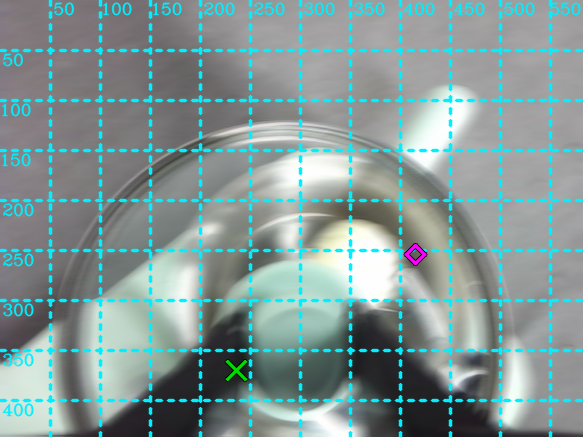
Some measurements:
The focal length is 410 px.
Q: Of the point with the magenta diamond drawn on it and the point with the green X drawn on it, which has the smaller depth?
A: The point with the green X drawn on it.
